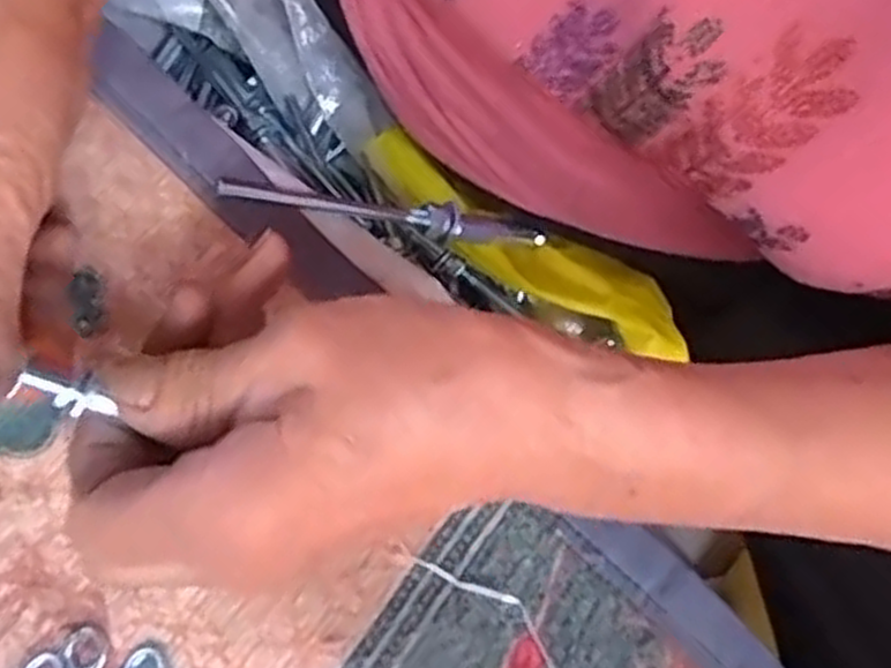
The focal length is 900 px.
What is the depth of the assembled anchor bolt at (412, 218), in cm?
36.0
